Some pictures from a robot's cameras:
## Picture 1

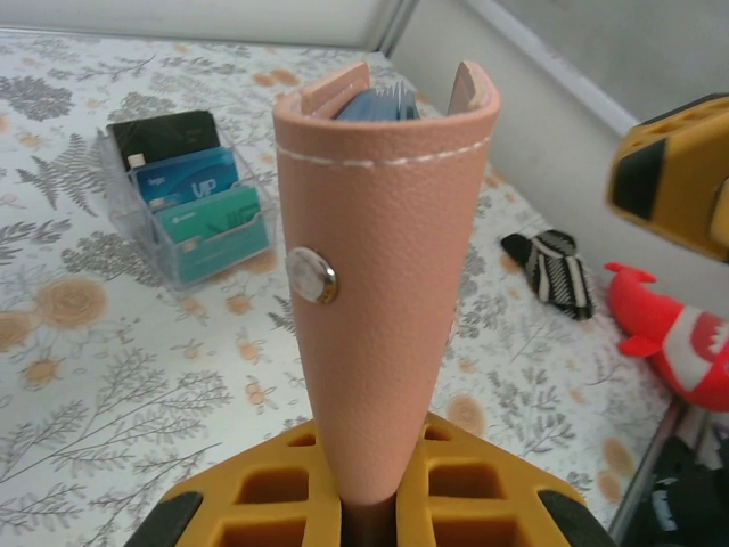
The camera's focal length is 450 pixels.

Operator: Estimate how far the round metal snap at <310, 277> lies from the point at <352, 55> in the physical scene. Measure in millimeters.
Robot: 799 millimeters
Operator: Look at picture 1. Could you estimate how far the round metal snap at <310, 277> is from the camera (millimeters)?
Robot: 48 millimeters
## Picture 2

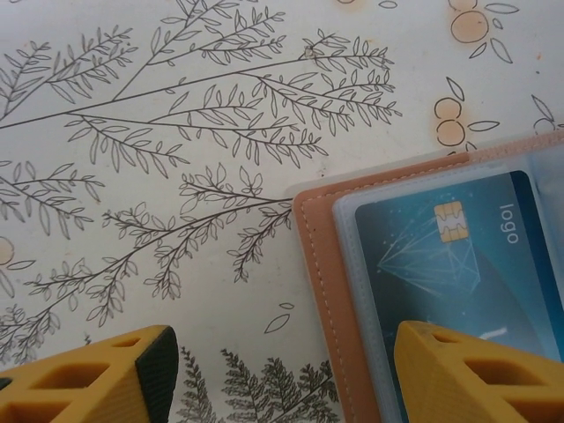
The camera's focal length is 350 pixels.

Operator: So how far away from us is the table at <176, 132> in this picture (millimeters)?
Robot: 113 millimeters
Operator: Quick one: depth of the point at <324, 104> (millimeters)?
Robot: 114 millimeters
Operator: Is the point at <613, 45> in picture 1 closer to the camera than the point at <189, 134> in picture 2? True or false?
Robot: false
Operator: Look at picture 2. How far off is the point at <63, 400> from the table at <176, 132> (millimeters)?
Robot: 79 millimeters
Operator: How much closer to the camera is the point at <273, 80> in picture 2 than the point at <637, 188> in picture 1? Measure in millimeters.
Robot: 31 millimeters
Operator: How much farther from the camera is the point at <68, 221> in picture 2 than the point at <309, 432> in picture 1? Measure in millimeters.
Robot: 29 millimeters
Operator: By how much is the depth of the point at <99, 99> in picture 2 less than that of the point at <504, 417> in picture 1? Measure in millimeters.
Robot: 302 millimeters
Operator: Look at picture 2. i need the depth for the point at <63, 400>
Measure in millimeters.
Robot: 58 millimeters
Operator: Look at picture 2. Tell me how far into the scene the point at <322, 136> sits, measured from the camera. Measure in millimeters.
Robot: 113 millimeters
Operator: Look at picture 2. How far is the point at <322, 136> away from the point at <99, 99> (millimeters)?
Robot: 74 millimeters
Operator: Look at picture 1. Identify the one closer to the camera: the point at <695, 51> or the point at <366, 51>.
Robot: the point at <695, 51>
